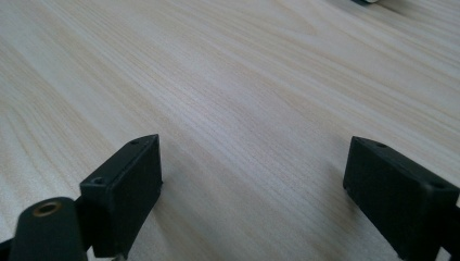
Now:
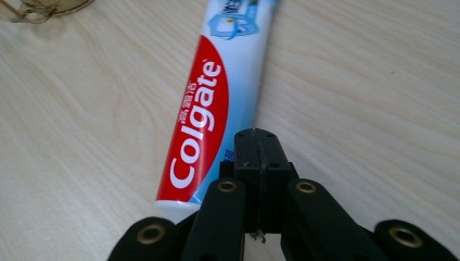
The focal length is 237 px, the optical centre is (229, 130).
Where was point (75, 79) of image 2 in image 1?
out of view
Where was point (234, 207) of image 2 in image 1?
on the gripper
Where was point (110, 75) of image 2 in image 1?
out of view
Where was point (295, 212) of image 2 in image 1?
on the gripper
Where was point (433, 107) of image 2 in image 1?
out of view
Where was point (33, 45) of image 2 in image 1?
out of view
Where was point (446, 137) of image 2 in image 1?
out of view
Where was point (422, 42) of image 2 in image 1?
out of view
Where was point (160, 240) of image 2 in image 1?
on the gripper
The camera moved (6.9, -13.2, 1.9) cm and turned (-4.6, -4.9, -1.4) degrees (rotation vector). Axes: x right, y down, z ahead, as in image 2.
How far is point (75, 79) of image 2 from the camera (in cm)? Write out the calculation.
Same point in image 1: out of view, so can't triangulate
Depth: about 17.2 cm
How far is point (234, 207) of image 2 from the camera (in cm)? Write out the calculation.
Same point in image 1: it moves with the camera, so can't triangulate
Depth: about 6.3 cm
